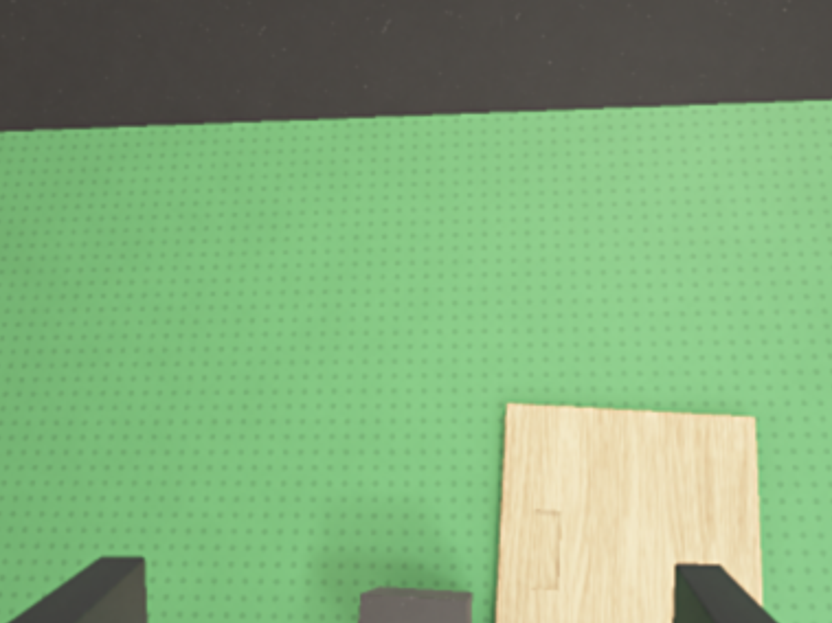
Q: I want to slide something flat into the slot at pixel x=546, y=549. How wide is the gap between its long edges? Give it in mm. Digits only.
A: 17
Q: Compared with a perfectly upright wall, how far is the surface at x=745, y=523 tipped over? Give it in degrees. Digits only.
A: 90
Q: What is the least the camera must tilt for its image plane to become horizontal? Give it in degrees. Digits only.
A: 19
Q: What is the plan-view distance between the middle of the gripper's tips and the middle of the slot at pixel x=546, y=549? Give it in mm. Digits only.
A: 40
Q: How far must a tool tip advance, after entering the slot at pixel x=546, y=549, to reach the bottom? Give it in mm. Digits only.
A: 4
